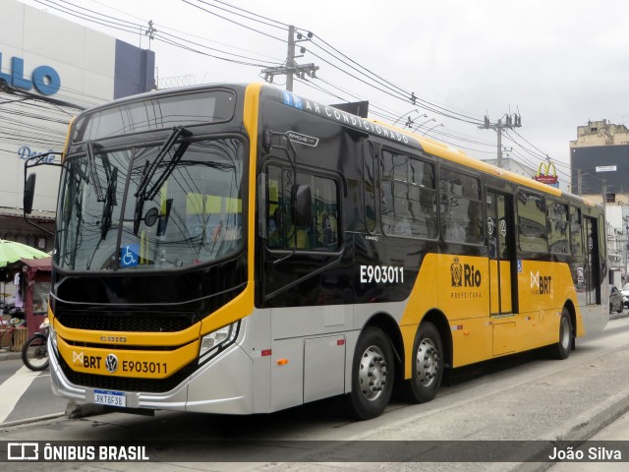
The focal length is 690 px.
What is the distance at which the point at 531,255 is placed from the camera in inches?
473

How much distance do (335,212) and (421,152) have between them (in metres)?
2.22

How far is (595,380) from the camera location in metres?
9.82

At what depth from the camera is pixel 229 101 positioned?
20.9 ft

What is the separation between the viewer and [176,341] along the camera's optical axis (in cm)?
590

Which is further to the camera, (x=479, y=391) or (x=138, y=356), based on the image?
(x=479, y=391)

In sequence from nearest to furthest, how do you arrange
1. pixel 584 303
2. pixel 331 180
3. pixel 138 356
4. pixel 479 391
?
pixel 138 356, pixel 331 180, pixel 479 391, pixel 584 303

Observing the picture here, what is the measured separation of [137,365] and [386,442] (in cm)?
236

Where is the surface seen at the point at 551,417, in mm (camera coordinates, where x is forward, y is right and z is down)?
(7230, 2482, 1896)

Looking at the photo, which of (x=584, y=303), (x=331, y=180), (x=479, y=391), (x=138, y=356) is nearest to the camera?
(x=138, y=356)

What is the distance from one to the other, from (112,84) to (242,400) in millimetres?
22736

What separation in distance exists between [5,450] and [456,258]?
5987 mm

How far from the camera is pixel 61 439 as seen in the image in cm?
692

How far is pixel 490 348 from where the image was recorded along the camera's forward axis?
10.4 m

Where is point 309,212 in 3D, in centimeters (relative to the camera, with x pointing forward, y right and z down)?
(636, -5, -21)

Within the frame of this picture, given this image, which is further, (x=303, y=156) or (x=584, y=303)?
(x=584, y=303)

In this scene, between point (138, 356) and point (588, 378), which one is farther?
point (588, 378)

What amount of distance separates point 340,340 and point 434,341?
7.52 feet

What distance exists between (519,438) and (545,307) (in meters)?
6.81

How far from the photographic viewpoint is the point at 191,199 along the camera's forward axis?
6156 mm

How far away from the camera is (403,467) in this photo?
5.37 m

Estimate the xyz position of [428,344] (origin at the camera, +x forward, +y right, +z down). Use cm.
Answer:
(884, 146, 139)

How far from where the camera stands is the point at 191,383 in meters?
5.86
